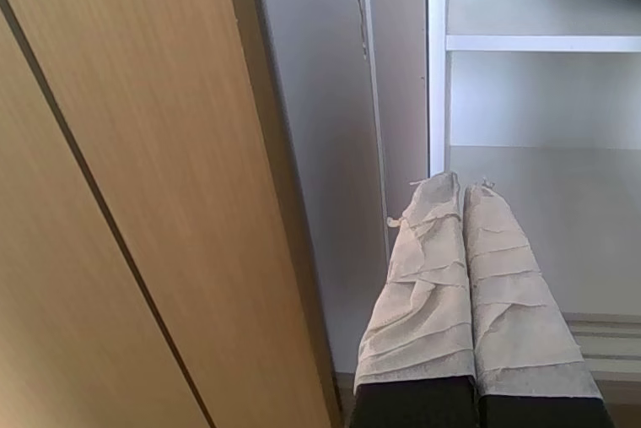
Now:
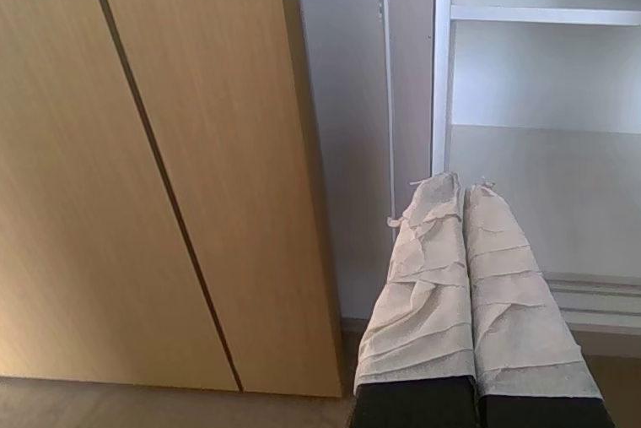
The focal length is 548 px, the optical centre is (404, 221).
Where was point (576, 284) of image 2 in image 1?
[591, 324]
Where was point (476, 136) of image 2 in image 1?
[475, 157]
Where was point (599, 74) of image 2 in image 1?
[605, 90]
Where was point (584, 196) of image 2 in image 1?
[594, 222]
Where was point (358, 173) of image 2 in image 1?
[348, 229]
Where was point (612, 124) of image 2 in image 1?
[620, 141]
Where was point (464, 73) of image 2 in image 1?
[460, 92]
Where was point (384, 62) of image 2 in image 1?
[371, 110]
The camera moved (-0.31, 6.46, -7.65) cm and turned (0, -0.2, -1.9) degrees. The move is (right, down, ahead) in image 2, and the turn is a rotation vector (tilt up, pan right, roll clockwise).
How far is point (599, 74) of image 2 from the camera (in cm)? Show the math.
Same point in image 1: (605, 90)
Lens distortion: small
With the camera's turn undone = (605, 90) rotated by (0, 0.2, 1.9) degrees = (611, 97)
Shift in y = 97 − 74 = 23 px
Pixels from centre = 97 − 221 = -124 px
Depth = (focal length × move down − pixels from centre × move ahead) / shift = (548 × 6.46 − (-124) × (-7.65)) / 23 = (3540.08 − 948.6) / 23 = 2591.48 / 23 = 112.7 cm
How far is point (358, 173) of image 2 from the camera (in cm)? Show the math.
Same point in image 1: (348, 229)
Lens distortion: small
With the camera's turn undone = (348, 229) rotated by (0, 0.2, 1.9) degrees = (350, 227)
Shift in y = 227 − 173 = 54 px
Pixels from centre = 227 − 221 = 6 px
Depth = (focal length × move down − pixels from centre × move ahead) / shift = (548 × 6.46 − 6 × (-7.65)) / 54 = (3540.08 − (-45.9)) / 54 = 3585.98 / 54 = 66.4 cm
